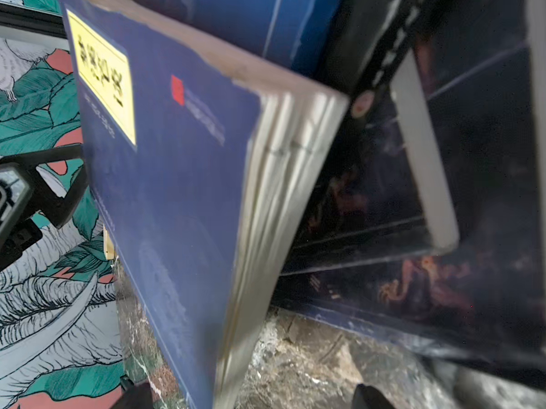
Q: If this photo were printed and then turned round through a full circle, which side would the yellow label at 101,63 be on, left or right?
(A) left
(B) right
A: A
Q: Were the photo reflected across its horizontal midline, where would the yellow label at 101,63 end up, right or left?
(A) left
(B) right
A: A
